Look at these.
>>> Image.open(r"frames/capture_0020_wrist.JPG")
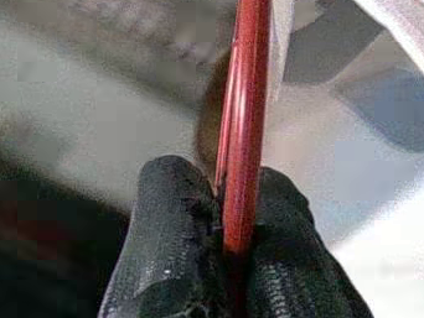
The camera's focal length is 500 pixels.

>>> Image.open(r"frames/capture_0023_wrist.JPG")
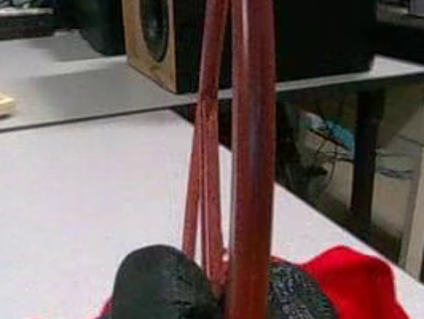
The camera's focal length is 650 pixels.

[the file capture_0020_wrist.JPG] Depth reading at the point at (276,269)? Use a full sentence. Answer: In camera coordinates, the point at (276,269) has a depth of 0.064m.
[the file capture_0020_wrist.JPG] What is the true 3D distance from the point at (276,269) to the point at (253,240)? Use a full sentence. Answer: distance from the point at (276,269) to the point at (253,240) is roughly 0.005m
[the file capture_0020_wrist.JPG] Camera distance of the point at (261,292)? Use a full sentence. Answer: The depth of the point at (261,292) is 0.064m.
